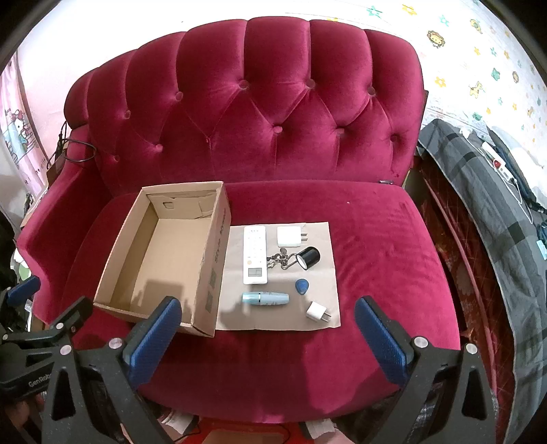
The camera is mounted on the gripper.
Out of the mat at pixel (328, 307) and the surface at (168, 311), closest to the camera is the surface at (168, 311).
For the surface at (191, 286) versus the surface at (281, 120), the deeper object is the surface at (281, 120).
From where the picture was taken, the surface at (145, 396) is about 265 mm away.
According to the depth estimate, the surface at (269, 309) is 384 mm from the camera.
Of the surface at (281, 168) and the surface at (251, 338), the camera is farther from the surface at (281, 168).
